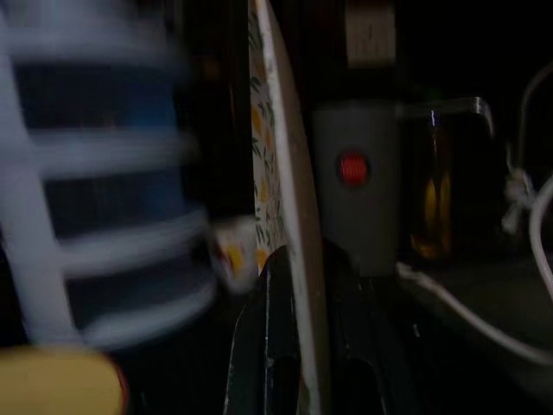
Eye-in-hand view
closest between the point at column 152, row 367 and the point at column 266, row 362	the point at column 266, row 362
closest between the point at column 73, row 166 and the point at column 179, row 220	the point at column 73, row 166
closest between the point at column 153, row 335 and the point at column 428, row 129	the point at column 153, row 335
the point at column 104, row 240 depth estimate	36.7 cm
Distance (the point at column 266, row 362, the point at column 152, row 367)	32.7 cm
